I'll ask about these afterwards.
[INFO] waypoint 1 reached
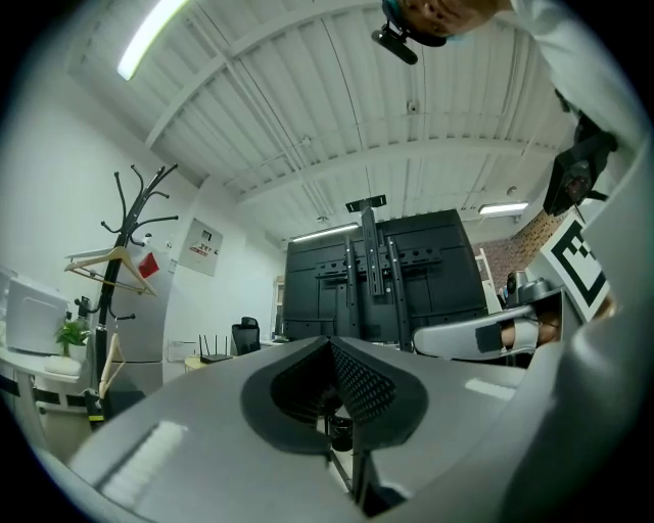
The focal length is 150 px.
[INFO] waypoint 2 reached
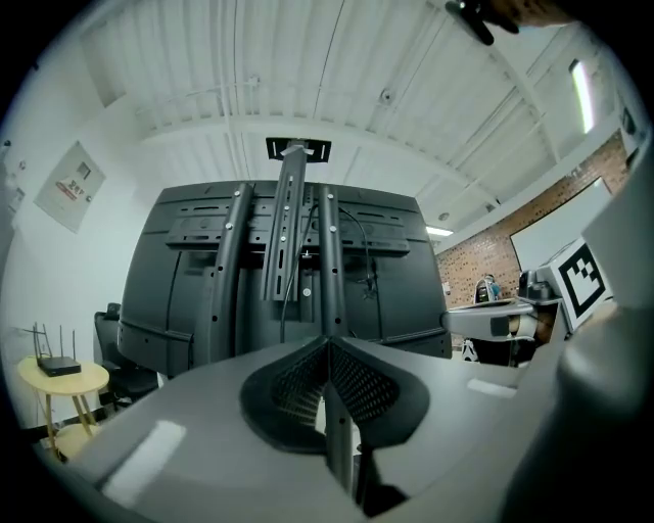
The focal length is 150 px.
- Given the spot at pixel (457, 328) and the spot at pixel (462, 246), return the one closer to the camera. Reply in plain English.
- The spot at pixel (457, 328) is nearer the lens.
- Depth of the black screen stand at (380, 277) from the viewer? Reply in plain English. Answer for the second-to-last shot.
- The depth is 0.70 m.
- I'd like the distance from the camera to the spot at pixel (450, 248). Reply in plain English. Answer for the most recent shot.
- Its depth is about 3.10 m.
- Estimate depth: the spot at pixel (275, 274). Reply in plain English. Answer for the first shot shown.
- About 3.05 m from the camera.
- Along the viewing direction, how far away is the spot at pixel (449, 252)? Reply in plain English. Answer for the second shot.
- 3.13 m from the camera.
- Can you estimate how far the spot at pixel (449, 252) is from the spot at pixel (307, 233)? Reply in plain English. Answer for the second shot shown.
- Roughly 4.10 m.
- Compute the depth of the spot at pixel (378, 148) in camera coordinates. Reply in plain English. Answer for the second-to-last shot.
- Approximately 1.47 m.
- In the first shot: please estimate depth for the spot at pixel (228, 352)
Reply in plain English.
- I'd estimate 1.62 m.
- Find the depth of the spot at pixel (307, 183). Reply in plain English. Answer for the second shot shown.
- 0.56 m or so.
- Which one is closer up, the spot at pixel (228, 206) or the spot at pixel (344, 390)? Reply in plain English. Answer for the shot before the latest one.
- It looks like the spot at pixel (344, 390) is nearer.
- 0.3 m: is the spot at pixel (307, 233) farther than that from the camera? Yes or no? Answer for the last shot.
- Yes
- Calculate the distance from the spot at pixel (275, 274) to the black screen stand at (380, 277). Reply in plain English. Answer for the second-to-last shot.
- ~2.67 m
